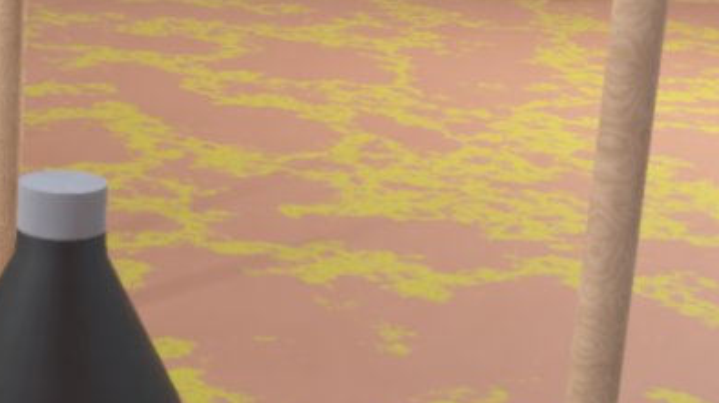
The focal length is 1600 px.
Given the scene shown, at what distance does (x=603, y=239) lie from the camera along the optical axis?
2.675 feet

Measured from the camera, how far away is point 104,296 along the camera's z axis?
53.2 cm

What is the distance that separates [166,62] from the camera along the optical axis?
95.18 inches

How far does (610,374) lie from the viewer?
0.834 m

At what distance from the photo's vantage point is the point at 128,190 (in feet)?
5.568

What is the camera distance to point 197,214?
1.631 m

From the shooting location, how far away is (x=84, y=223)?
1.723 ft
